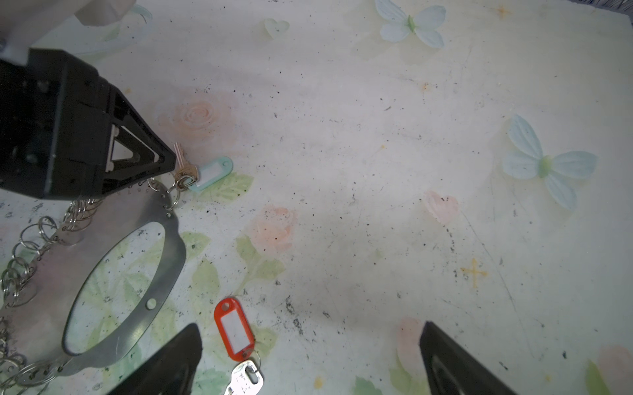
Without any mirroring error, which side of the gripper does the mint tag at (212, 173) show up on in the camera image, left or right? Left
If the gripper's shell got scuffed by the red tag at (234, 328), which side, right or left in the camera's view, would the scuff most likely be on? Left
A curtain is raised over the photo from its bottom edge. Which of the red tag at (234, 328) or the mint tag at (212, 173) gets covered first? The red tag
